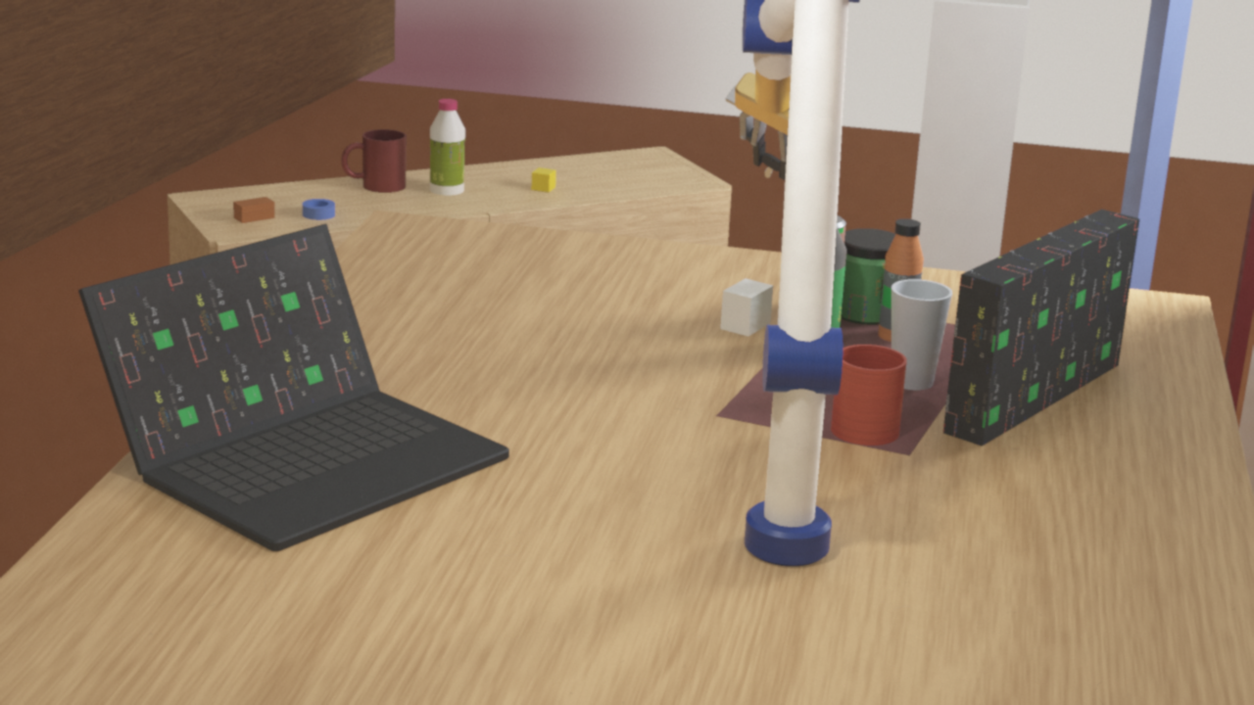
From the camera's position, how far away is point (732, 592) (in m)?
1.851

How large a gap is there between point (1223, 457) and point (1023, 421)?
0.708ft

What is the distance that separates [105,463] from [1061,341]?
2.474 metres

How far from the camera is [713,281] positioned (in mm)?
2627

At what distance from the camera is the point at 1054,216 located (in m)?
6.022

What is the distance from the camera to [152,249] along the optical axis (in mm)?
5398

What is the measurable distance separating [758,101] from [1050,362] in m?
0.442

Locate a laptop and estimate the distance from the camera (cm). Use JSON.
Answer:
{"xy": [265, 393], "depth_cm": 211.6}

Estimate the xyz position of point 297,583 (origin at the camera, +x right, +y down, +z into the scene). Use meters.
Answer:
(-0.298, 0.209, 1.831)

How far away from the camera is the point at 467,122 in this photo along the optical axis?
6.685 meters

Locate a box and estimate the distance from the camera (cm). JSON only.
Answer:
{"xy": [1038, 324], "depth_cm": 220.7}

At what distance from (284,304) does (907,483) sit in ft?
2.238

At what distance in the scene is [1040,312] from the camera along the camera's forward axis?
86.72 inches

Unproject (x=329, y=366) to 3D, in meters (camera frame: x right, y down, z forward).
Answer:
(-0.320, 0.015, 2.177)

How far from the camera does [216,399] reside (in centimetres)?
207.3

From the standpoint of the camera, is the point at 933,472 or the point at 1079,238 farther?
the point at 1079,238

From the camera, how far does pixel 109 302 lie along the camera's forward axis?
6.585 feet

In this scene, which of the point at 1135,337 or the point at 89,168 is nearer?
the point at 1135,337

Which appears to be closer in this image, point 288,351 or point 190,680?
point 190,680
